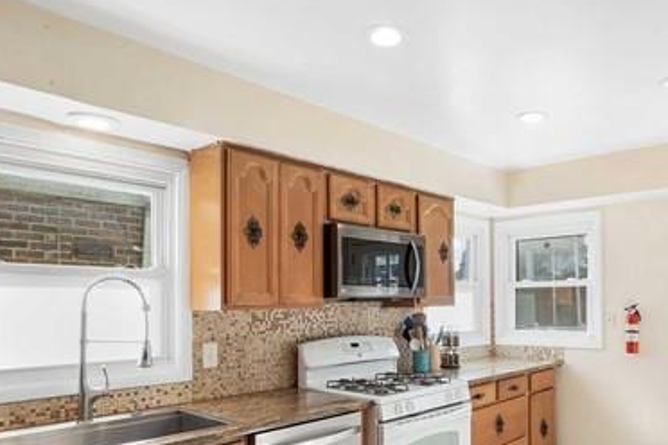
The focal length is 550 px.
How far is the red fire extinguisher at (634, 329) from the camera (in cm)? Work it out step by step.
Edge pixels: (633, 303), (632, 355)
Physical size ≈ 37.7 cm
Size in pixels = √((633 - 632)² + (355 - 303)²) = 52 px
Distance = focal length × physical size / size in pixels = 550 × 37.7 / 52 = 398.8 cm
